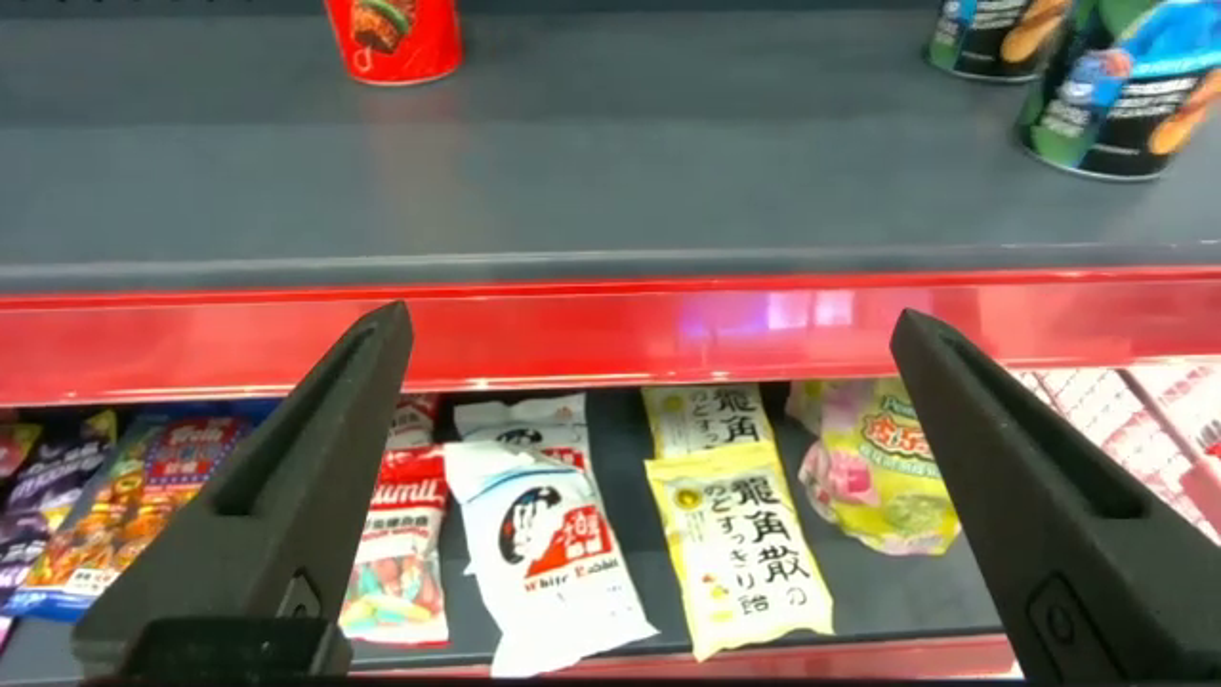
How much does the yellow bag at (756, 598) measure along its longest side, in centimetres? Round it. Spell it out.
Eighteen centimetres
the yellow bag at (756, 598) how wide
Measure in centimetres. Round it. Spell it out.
Twelve centimetres
